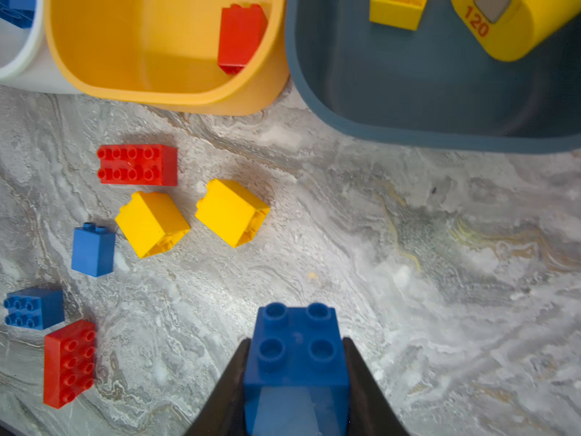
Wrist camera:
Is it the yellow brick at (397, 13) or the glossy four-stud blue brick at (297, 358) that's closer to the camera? That would be the glossy four-stud blue brick.
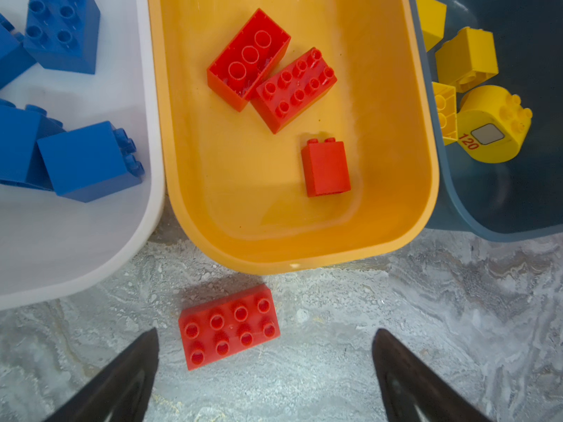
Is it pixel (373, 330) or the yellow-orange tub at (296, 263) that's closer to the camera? That would be the yellow-orange tub at (296, 263).
